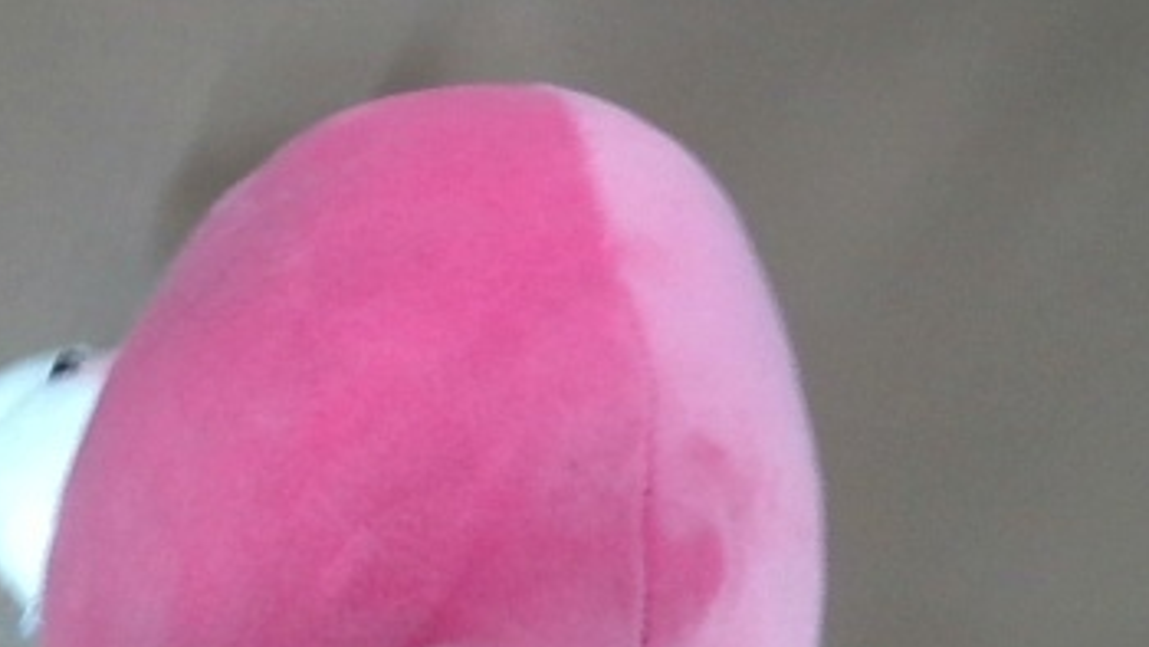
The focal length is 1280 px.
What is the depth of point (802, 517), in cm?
22.0
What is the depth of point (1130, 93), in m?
0.530
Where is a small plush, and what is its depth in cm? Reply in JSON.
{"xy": [448, 422], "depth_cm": 19.6}
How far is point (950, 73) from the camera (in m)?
0.527
